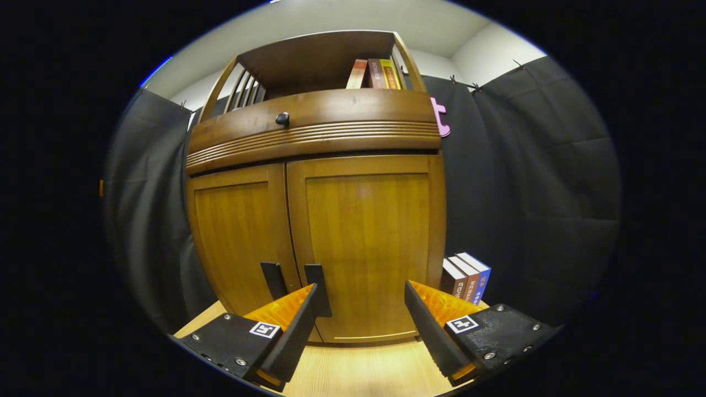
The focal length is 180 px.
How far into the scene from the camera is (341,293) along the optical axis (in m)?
0.31

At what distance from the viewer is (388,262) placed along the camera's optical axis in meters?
0.30

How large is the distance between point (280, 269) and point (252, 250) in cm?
7.2

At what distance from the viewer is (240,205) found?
0.29 m

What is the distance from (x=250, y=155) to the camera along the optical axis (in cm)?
27.2

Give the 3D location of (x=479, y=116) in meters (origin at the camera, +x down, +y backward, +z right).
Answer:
(-0.640, -0.798, 0.814)

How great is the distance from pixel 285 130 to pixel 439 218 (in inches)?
13.01

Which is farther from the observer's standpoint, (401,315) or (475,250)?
(475,250)

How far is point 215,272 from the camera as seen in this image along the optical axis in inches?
11.87

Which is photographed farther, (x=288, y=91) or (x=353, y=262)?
(x=288, y=91)

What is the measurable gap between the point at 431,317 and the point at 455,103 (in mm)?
1218

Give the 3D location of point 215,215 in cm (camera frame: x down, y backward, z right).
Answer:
(3.2, -28.6, -29.2)

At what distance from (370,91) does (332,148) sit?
157mm

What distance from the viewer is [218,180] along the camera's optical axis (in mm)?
277

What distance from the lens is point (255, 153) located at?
0.892 feet

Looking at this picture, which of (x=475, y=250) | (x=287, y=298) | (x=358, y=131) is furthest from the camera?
(x=475, y=250)

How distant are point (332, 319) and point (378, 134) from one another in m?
0.45

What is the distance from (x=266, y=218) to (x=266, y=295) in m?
0.21

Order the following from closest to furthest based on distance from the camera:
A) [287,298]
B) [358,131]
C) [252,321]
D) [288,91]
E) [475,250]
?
[252,321]
[287,298]
[358,131]
[288,91]
[475,250]

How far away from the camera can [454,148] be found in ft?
2.58

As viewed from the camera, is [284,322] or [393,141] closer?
[284,322]

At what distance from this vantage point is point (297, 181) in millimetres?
284

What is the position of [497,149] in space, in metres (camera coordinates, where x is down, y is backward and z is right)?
(-0.357, -0.744, 0.856)
